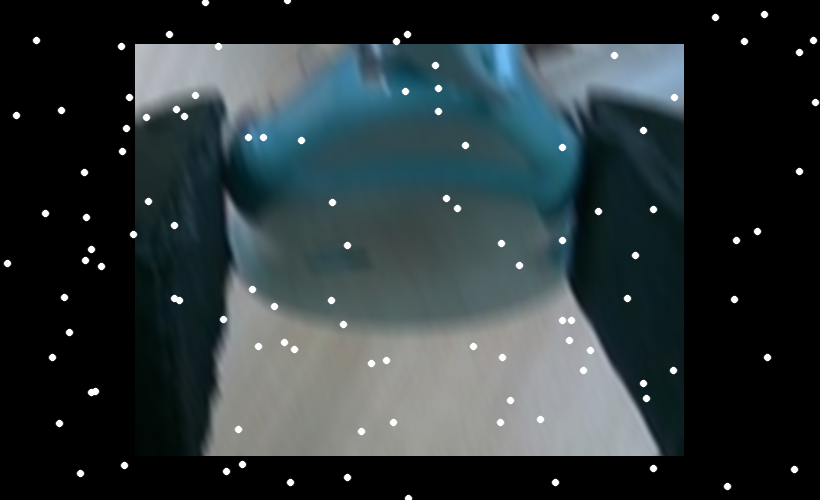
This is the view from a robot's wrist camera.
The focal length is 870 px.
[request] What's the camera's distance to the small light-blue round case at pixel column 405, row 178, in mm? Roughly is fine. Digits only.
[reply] 99
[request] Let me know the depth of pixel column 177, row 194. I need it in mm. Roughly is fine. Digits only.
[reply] 85
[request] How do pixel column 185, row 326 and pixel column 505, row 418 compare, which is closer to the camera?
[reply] pixel column 185, row 326
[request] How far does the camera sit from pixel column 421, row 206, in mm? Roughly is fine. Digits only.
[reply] 102
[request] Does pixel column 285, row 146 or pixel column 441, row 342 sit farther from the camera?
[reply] pixel column 441, row 342
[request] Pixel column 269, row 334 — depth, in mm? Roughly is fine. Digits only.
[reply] 220
